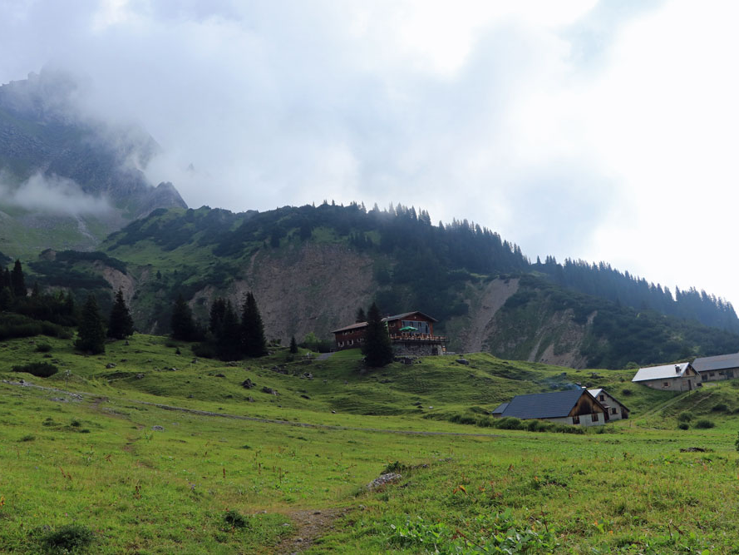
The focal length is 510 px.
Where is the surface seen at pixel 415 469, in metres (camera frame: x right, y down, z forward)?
(2.20, 9.28, 24.78)

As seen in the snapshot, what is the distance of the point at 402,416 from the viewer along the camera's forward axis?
7154cm

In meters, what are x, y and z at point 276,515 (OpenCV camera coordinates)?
(-3.64, 9.28, 19.90)

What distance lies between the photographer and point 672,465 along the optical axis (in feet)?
66.4

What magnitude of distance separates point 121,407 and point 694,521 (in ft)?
161

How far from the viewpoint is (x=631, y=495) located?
624 inches

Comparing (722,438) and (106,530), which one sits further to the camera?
(722,438)

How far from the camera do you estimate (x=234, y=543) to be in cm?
1670

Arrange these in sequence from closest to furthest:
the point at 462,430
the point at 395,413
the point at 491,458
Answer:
the point at 491,458 → the point at 462,430 → the point at 395,413

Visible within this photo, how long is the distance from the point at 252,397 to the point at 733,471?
63.5 metres

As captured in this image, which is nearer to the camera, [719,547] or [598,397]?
[719,547]

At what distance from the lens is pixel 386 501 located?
2014 cm

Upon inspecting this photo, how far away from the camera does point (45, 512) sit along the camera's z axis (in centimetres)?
1660

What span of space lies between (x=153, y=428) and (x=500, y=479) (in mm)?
31753

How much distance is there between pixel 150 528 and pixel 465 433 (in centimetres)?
4345

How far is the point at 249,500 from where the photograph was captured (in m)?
22.7

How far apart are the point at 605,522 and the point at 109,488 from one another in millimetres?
18238

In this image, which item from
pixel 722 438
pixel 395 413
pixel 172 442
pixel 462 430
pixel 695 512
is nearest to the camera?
pixel 695 512

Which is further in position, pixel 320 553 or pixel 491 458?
pixel 491 458

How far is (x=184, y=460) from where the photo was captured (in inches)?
1181

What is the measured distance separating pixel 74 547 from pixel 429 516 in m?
10.7

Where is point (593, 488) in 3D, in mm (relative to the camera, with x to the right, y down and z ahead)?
(7509, 7084, 17338)

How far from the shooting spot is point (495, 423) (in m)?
66.0
